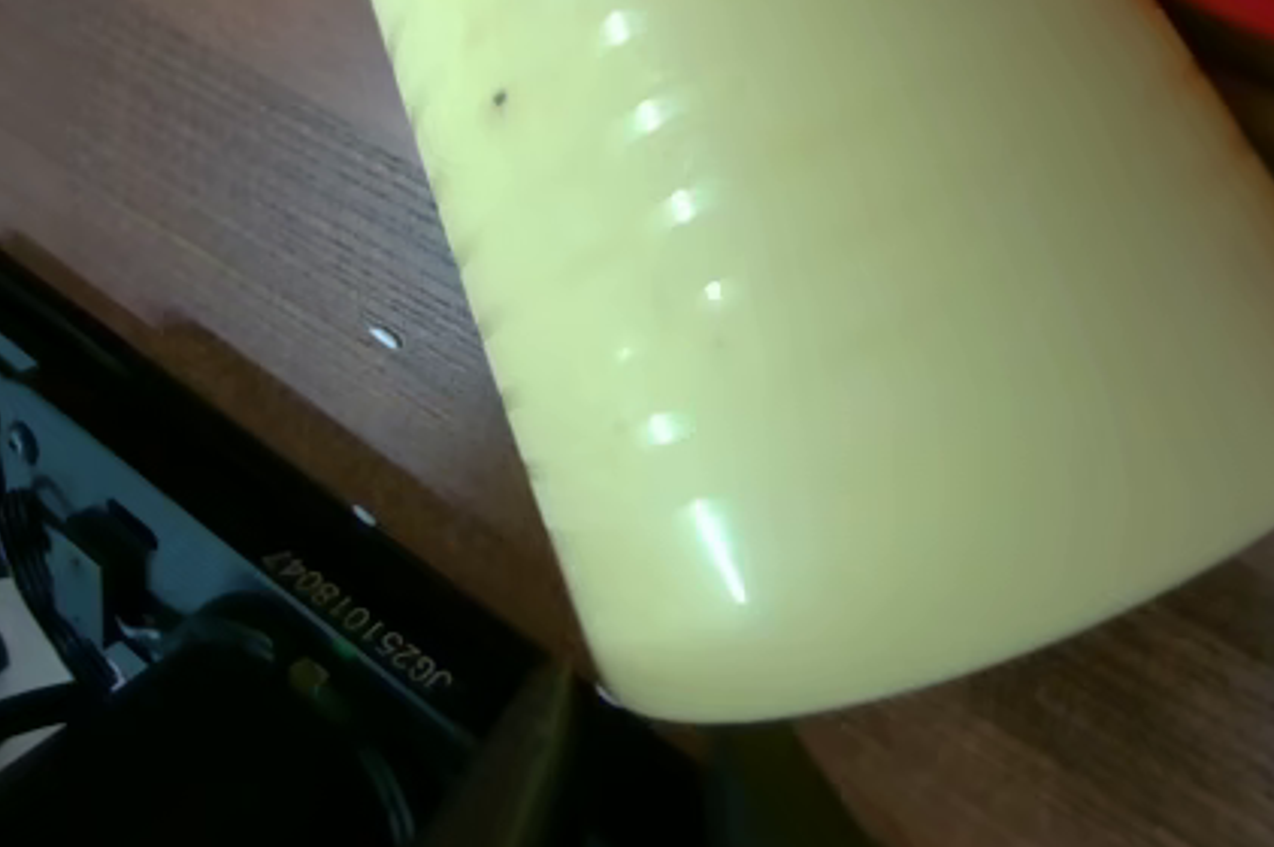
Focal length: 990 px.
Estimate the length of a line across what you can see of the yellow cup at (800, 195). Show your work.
Physical span ≈ 6.9 cm
Edges: (472, 307), (1189, 64)
Span in the image = √((1189 - 472)² + (307 - 64)²) = 757 px
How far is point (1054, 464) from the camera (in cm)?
7.3
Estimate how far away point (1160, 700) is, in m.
0.134
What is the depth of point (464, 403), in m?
0.180
